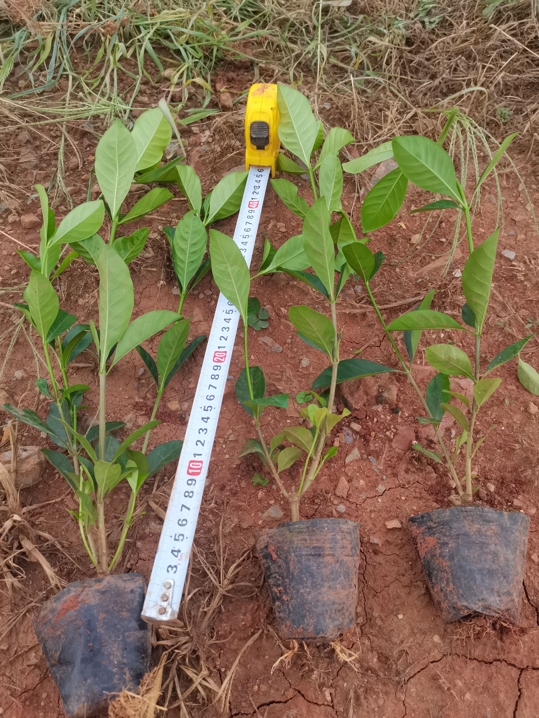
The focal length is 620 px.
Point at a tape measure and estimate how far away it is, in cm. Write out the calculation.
Position in the image: (210, 373)
Opposite edges: (159, 619), (275, 85)
Apparent span = √((275 - 159)² + (619 - 85)²) = 546 px
True span ≈ 51.6 cm
Depth = focal length × true span / apparent span = 620 × 51.6 / 546 = 58.6 cm
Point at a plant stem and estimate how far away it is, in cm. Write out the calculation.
Position in the image: (418, 393)
Opposite edges: (365, 282), (463, 492)
Apparent span = √((463 - 365)² + (492 - 282)²) = 232 px
True span ≈ 20.6 cm
Depth = focal length × true span / apparent span = 620 × 20.6 / 232 = 55.1 cm
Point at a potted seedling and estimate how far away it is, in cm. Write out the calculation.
Position in the image: (95, 459)
Opposite edges: (95, 709), (103, 136)
Apparent span = √((103 - 95)² + (709 - 136)²) = 573 px
True span ≈ 47.9 cm
Depth = focal length × true span / apparent span = 620 × 47.9 / 573 = 51.8 cm
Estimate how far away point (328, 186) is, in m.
0.574
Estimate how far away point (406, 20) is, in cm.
85.2
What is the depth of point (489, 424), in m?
0.616
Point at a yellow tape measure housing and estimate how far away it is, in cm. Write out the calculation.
Position in the image: (261, 127)
Opposite edges: (261, 166), (262, 83)
Apparent span = √((262 - 261)² + (166 - 83)²) = 83 px
True span ≈ 9.1 cm
Depth = focal length × true span / apparent span = 620 × 9.1 / 83 = 68.0 cm
